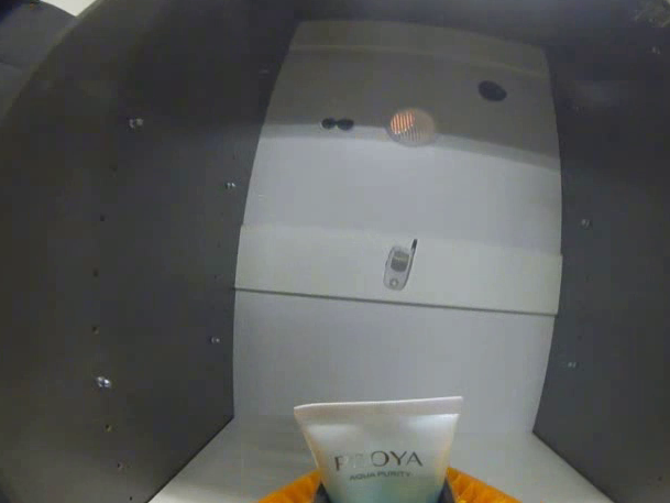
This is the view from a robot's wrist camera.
- the spot at pixel (146, 163) ↔ the white floor at (250, 455) distance: 0.27 m.
- distance from the open cabinet at (96, 268) to the small metal fitting at (398, 265): 0.25 m.
- the spot at pixel (373, 466) depth estimate: 0.09 m.
- distance the pale back panel at (398, 201) to the spot at pixel (246, 467): 0.30 m.
